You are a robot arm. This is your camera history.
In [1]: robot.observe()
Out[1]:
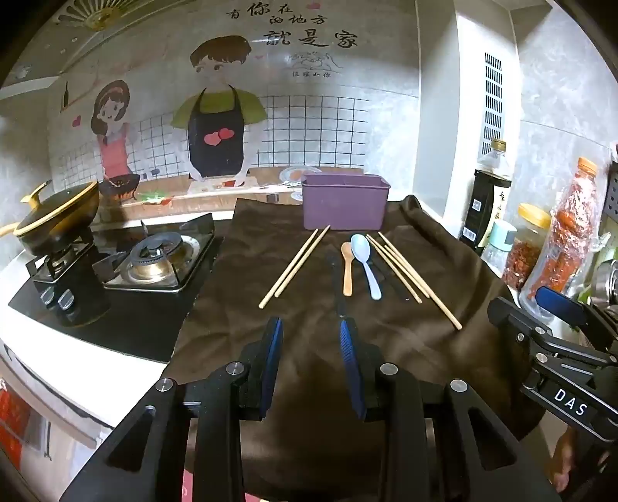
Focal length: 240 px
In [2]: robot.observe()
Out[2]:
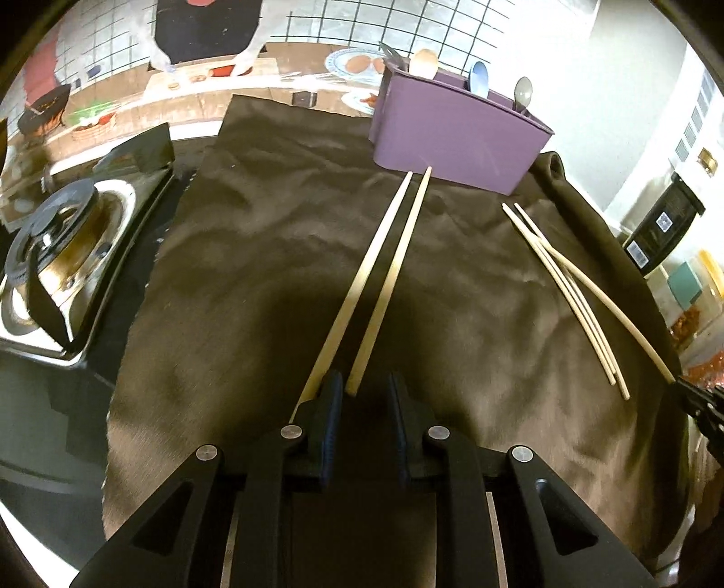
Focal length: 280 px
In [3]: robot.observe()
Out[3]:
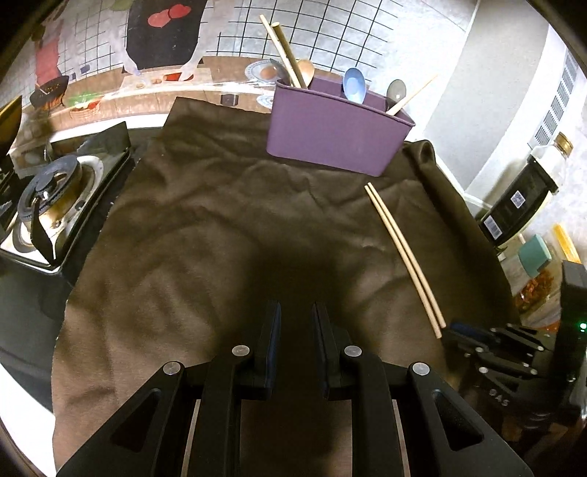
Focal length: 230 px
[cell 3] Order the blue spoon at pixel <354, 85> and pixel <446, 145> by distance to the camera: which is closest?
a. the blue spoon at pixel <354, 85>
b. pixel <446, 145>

a

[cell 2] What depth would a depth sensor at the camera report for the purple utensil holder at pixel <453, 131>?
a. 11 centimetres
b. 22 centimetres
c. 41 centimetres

b

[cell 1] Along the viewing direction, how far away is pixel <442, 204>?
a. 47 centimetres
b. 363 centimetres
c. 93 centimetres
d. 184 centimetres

a

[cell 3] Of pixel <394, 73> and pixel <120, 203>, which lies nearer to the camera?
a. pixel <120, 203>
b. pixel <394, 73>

a

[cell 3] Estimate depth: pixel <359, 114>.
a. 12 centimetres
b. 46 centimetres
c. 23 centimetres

c

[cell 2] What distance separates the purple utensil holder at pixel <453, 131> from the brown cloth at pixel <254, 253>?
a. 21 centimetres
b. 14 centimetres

a

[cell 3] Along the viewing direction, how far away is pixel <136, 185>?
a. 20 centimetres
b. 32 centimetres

a

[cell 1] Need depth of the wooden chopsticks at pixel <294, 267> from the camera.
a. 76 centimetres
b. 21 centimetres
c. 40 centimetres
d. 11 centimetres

c

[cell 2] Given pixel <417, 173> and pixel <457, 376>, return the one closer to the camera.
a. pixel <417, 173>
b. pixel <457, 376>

b

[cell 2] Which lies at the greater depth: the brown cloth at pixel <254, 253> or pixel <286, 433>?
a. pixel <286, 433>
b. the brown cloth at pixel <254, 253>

b

